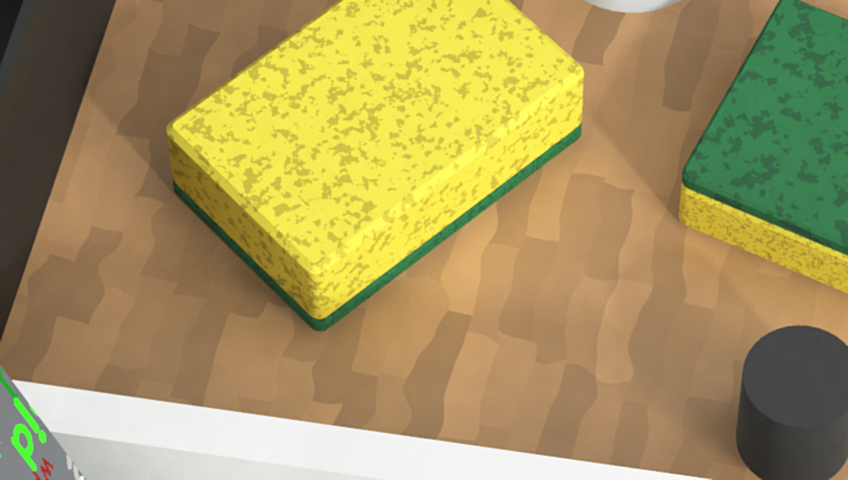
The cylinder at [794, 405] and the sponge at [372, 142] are 142 mm apart.
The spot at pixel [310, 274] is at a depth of 1068 mm.
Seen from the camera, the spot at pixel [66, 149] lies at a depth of 1129 mm.
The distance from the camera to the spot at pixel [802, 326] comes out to 1053 mm.
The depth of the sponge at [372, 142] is 1088 mm.
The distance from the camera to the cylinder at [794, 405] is 1040 mm.
